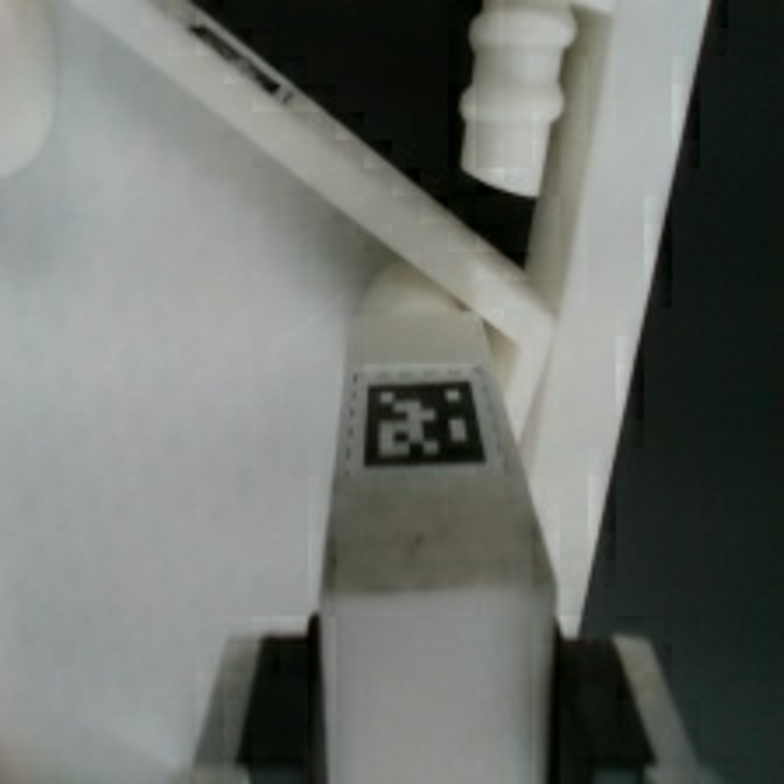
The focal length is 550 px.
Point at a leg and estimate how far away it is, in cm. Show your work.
Position in the image: (435, 526)
Endpoints: (330, 523), (537, 523)
Apparent span = 537 - 330 = 207 px
Real span ≈ 2.7 cm
Distance from the camera = focal length × real span / apparent span = 550 × 2.7 / 207 = 7.2 cm
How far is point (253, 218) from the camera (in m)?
0.149
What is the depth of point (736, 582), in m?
0.184
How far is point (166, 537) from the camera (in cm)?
16.6
